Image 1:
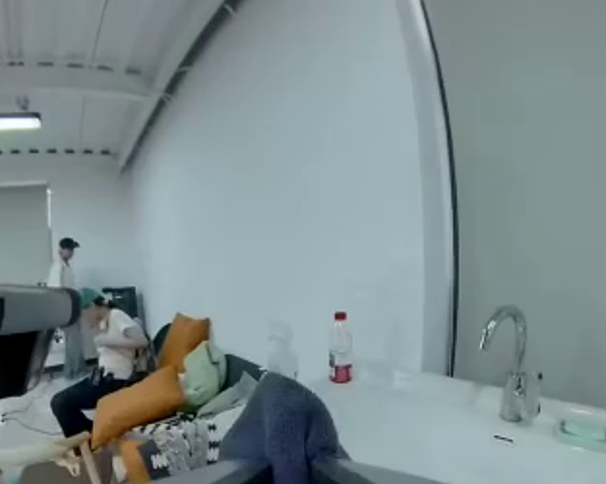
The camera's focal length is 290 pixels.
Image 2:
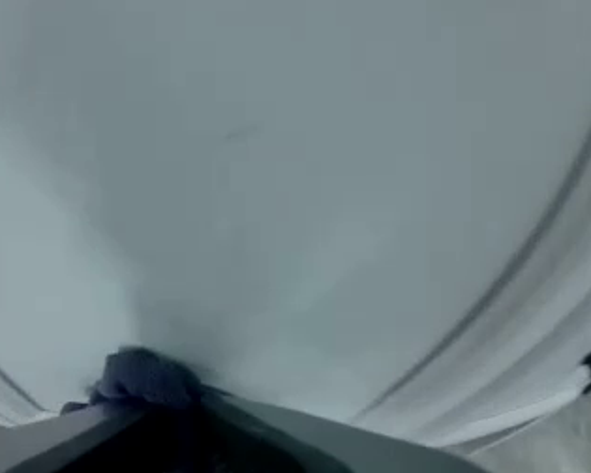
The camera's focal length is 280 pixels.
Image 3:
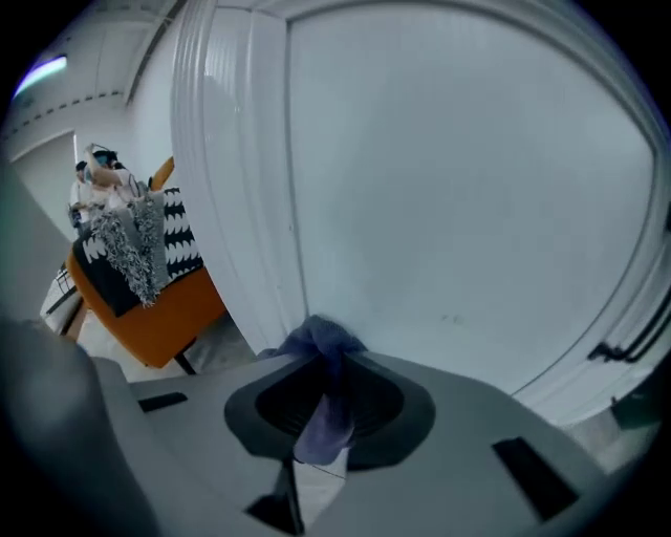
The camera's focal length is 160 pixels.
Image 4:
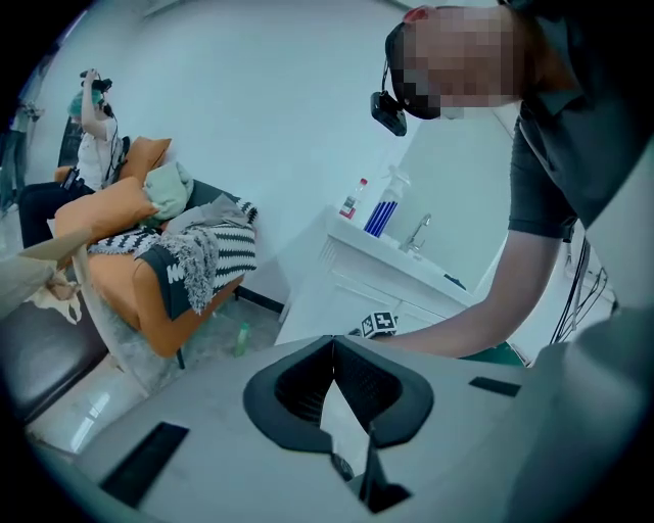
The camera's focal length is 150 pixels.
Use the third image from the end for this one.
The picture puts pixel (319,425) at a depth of 0.08 m.
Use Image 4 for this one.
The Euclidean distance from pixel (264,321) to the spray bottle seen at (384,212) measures 0.96 m.
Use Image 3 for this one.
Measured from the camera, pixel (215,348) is 0.52 m away.
